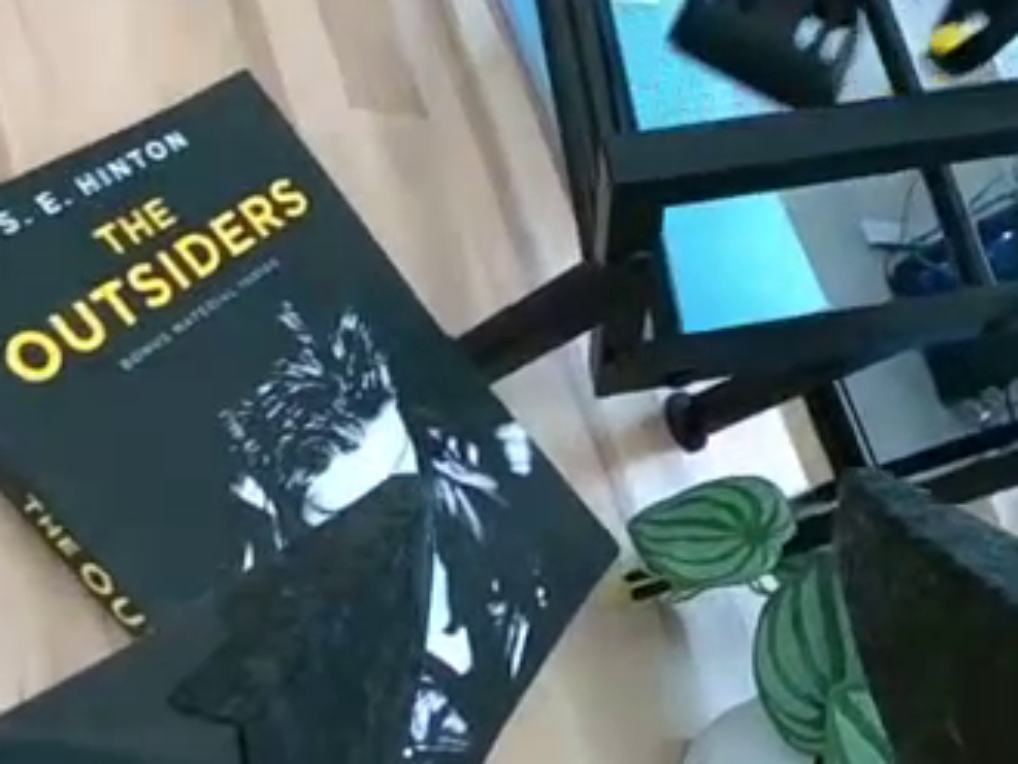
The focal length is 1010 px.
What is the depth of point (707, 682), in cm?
41.5
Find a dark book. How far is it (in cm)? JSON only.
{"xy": [143, 317], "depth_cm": 27.3}
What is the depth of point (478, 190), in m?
0.432
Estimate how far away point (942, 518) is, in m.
0.090
